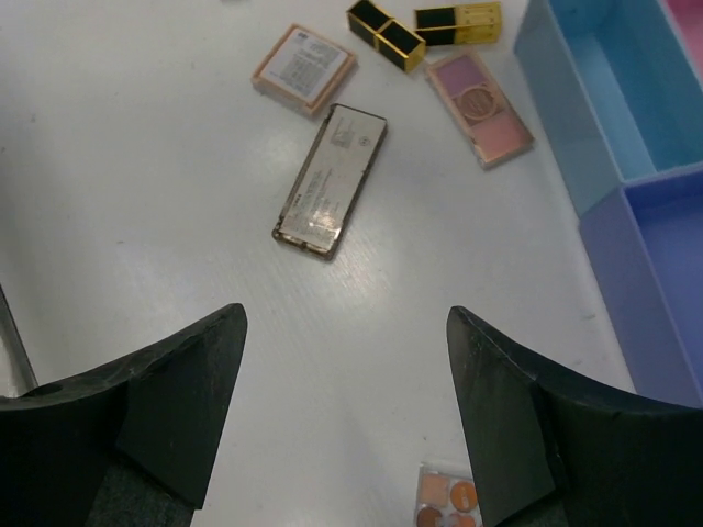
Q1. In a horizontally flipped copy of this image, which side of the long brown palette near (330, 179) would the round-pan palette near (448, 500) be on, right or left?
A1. left

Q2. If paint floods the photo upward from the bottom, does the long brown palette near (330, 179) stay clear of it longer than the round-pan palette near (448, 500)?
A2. yes

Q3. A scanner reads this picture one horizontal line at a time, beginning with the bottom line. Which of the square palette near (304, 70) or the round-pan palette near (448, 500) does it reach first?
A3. the round-pan palette

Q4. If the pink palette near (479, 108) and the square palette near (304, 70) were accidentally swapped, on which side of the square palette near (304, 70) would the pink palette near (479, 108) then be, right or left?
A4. left

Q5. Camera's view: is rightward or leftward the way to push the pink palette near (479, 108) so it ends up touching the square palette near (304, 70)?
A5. leftward

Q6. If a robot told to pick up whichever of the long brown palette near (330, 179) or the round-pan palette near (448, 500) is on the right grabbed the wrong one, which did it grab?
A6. the long brown palette

